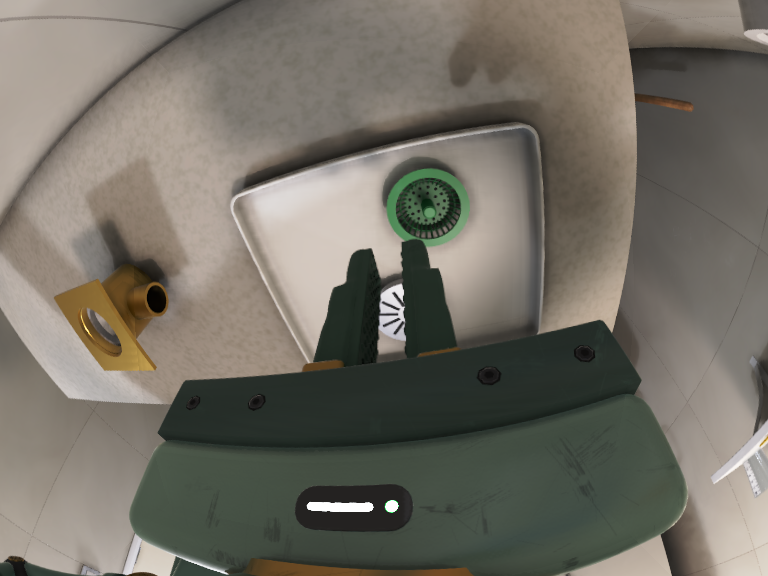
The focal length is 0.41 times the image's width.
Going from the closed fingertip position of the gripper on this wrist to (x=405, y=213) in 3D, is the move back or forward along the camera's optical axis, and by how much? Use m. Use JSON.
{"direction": "forward", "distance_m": 0.067}

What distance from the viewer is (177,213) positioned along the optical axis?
0.227m

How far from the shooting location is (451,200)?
8.35 inches

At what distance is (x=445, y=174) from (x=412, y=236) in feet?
0.161

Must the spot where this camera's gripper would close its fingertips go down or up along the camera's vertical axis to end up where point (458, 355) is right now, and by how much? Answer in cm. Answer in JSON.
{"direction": "down", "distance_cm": 2.6}

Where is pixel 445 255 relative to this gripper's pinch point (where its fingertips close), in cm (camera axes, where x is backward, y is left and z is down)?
(-8.9, -4.4, -1.3)

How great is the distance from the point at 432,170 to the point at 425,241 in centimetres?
5.1

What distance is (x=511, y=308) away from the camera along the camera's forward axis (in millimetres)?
268

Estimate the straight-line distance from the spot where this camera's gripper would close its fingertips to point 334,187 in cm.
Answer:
9.3

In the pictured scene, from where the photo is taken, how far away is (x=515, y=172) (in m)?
0.202

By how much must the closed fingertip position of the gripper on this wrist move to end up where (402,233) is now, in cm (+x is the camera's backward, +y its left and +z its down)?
(-6.5, -0.9, -2.5)

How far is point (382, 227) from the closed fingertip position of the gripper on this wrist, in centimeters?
8.4

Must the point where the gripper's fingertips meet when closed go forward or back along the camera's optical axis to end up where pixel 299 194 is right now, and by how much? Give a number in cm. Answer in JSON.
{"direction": "forward", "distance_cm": 6.4}

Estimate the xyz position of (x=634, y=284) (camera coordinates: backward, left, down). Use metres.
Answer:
(-1.007, -1.011, -0.014)

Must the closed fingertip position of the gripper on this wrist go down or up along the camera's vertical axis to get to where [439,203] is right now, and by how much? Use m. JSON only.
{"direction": "up", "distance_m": 0.047}

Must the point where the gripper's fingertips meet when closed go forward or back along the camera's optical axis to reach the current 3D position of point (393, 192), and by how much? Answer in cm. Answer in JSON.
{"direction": "forward", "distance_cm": 4.9}

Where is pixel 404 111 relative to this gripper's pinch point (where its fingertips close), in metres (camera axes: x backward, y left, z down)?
(-0.034, -0.010, -0.103)

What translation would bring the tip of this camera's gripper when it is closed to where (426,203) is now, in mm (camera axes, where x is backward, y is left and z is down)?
(-53, -25, -44)

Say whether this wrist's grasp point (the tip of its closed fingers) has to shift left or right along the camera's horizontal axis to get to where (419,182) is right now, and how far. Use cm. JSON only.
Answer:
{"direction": "right", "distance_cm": 2.1}

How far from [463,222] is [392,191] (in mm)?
53
